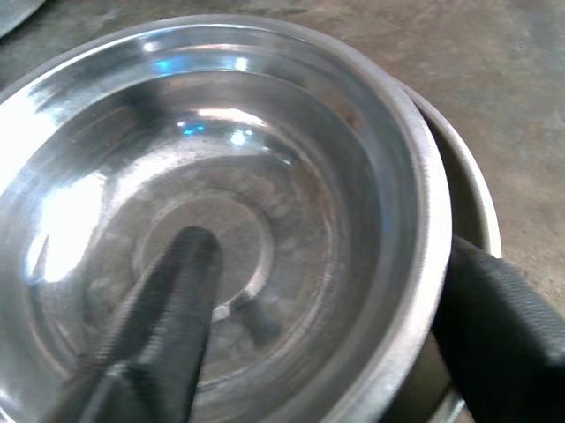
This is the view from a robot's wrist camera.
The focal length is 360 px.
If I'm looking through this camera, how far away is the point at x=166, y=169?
About 155 mm.
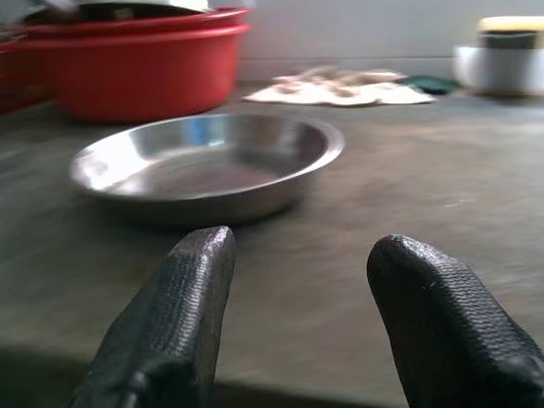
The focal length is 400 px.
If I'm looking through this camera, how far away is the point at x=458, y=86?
About 547 mm.
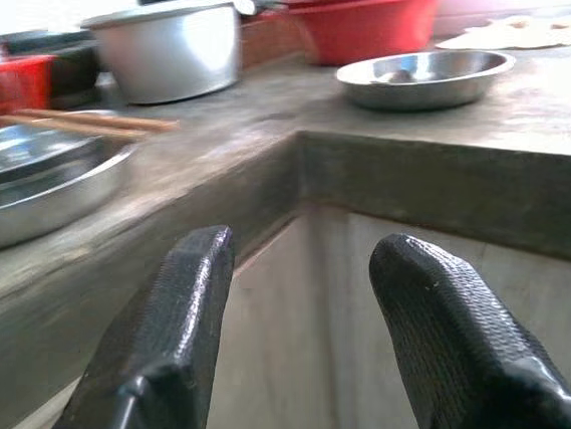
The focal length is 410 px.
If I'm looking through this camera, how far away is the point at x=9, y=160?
About 329 mm.
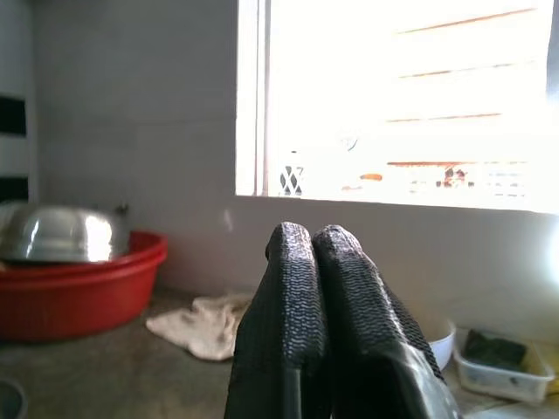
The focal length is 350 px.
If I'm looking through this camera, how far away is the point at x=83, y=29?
About 795 mm.
